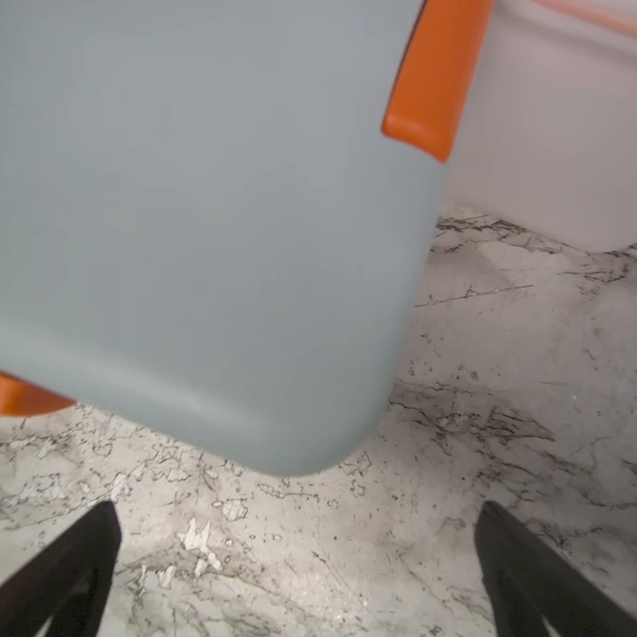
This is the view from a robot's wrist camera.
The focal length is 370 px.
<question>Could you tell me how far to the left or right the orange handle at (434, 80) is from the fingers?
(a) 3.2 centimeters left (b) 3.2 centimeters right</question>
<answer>b</answer>
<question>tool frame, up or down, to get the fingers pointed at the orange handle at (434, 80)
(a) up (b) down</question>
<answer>a</answer>
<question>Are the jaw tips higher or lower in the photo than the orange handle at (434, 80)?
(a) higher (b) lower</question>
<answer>b</answer>
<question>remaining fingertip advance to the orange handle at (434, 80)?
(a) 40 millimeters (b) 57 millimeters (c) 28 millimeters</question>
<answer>a</answer>
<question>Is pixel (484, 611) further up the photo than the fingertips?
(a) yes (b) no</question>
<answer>b</answer>
